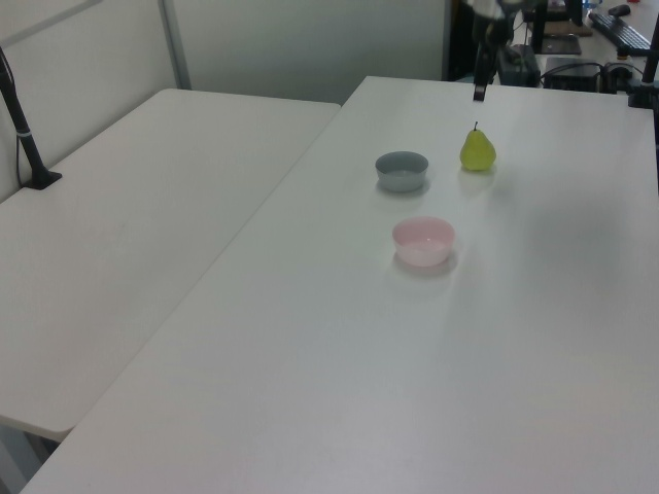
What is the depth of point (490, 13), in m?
1.153
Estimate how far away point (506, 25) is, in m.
1.173
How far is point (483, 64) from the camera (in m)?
1.190
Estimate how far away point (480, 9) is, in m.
1.161
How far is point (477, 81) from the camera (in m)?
1.214
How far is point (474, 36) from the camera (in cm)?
120.9
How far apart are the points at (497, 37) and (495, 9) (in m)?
0.057
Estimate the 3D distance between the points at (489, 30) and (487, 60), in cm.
5.5
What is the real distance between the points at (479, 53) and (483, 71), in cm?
5.6
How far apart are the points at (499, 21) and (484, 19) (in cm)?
2.9
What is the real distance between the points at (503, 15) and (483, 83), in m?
0.126
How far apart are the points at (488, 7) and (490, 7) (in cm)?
0.4
